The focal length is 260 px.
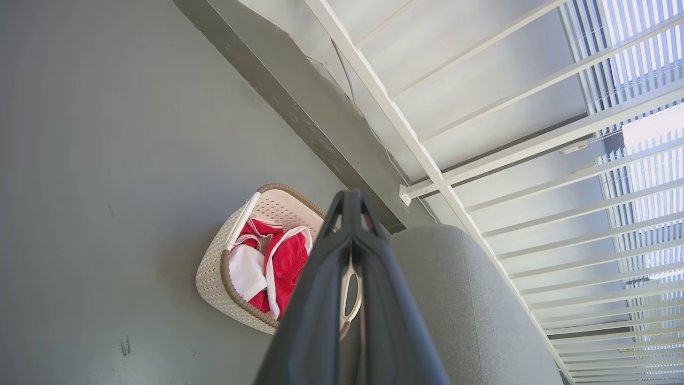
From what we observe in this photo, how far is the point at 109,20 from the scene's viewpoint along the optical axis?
49.2 cm

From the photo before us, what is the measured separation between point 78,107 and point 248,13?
20.50 inches

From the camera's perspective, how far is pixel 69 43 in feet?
1.39

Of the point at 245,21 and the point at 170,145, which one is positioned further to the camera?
the point at 245,21

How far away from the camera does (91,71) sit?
0.44m

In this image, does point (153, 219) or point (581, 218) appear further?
point (581, 218)

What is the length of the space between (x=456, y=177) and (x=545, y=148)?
299 millimetres

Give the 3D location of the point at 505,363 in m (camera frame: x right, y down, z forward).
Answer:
(0.331, 0.364, 0.507)

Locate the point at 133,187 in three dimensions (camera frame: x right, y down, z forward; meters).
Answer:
(-0.354, 0.006, 0.433)

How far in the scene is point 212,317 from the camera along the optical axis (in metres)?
0.46

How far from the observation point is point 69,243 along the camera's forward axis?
34.6 cm

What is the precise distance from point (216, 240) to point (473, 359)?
524 mm

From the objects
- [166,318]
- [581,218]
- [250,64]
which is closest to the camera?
[166,318]

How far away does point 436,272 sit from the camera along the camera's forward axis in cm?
64.2

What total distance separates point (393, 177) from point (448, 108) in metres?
0.35

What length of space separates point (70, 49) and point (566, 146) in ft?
4.50

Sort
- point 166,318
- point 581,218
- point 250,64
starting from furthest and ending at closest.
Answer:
1. point 581,218
2. point 250,64
3. point 166,318

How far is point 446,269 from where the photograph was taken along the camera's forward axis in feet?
2.10

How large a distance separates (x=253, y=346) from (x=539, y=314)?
5.787 ft

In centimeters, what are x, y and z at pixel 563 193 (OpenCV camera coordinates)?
(87.8, 3.9, 100.3)

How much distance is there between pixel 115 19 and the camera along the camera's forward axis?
504mm

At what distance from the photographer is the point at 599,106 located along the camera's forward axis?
793mm

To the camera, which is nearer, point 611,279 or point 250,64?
point 250,64
